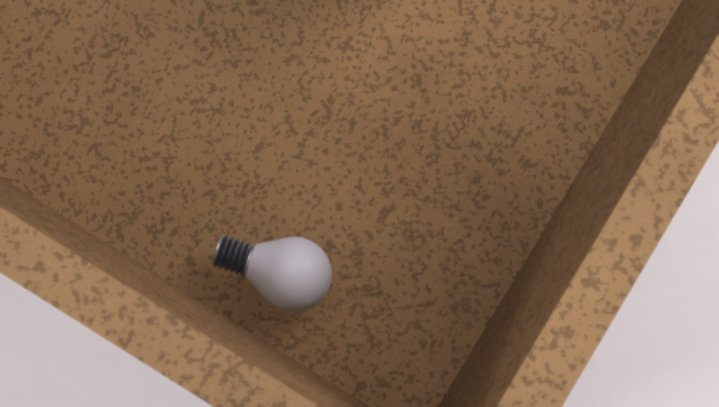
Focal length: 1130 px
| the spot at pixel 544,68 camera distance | 0.40 m |
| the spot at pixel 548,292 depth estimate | 0.30 m |
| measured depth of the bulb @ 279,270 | 0.37 m |
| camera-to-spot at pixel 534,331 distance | 0.28 m |
